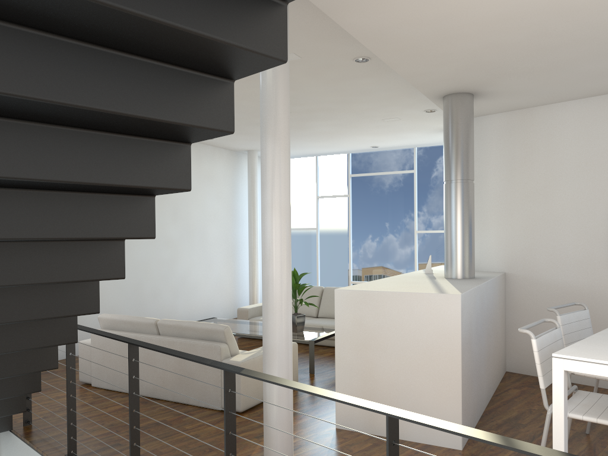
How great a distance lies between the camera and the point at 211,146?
711cm

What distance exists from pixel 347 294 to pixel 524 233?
2016 millimetres

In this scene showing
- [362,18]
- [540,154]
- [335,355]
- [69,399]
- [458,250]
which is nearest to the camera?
[362,18]

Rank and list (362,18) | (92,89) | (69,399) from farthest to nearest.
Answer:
(69,399), (362,18), (92,89)

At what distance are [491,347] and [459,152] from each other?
4.68 feet

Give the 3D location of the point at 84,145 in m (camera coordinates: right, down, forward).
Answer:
(-0.66, -0.29, 1.57)

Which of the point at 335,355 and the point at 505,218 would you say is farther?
the point at 505,218

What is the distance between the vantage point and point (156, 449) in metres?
2.90

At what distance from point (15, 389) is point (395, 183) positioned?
5.83 metres

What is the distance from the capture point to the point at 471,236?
3.85 metres

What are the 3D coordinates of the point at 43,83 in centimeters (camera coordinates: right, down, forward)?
(-62, -38, 126)

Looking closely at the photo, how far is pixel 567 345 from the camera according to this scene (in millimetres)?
2793

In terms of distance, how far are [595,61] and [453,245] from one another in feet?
4.81

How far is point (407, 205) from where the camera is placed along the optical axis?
7.53 m

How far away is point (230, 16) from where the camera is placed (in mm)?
1350

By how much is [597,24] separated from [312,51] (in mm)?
1684

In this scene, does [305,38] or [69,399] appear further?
[305,38]

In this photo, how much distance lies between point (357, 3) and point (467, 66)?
3.85 feet

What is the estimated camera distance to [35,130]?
1475 mm

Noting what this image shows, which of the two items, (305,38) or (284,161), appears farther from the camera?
(305,38)

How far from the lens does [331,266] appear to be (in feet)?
26.6

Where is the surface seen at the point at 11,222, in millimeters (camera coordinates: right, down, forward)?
(-920, -61, 1657)

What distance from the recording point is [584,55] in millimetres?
3057
